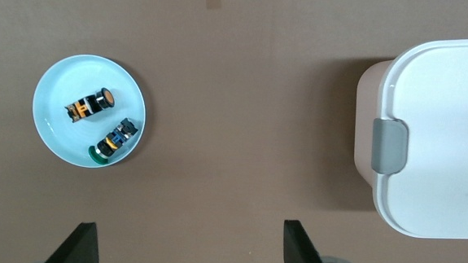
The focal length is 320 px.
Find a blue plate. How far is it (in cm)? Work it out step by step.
Position in the image: (78, 76)
Opposite edges: (32, 111), (145, 111)
Apparent span = 145 - 32 = 113 px
True span ≈ 18.8 cm
Distance = focal length · true span / apparent span = 320 · 18.8 / 113 = 53.2 cm
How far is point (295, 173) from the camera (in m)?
0.528
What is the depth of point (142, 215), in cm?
55.0
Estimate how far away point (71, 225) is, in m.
0.558
